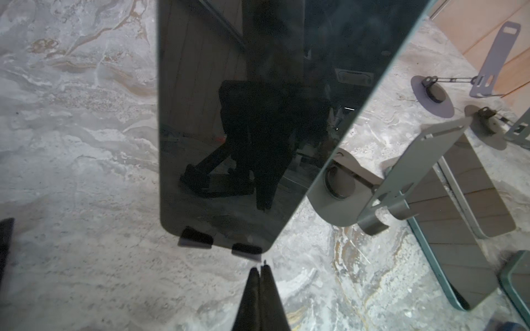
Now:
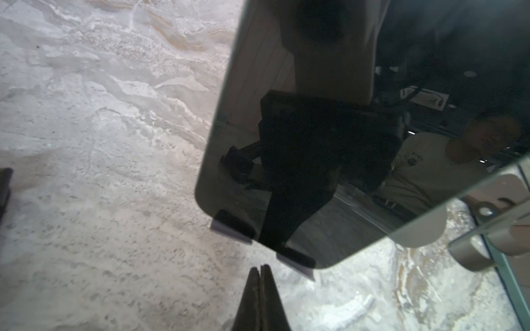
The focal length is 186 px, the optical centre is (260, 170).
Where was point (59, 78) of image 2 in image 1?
[39, 137]
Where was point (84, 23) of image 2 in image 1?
[55, 86]
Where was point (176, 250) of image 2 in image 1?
[154, 259]
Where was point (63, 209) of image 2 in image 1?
[56, 243]
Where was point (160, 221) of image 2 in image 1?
[138, 239]
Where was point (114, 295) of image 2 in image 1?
[107, 302]
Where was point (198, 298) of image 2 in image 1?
[176, 293]
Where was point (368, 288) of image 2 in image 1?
[311, 263]
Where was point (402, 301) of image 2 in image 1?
[339, 268]
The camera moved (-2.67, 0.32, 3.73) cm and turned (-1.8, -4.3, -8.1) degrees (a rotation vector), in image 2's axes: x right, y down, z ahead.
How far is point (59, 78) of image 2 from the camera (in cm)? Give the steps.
Same point in image 1: (39, 137)
Lens distortion: small, but non-square pixels can throw off triangulation
Depth: about 12.4 cm
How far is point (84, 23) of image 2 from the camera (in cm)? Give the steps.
Same point in image 1: (55, 86)
Lens distortion: small, but non-square pixels can throw off triangulation
Depth: about 14.0 cm
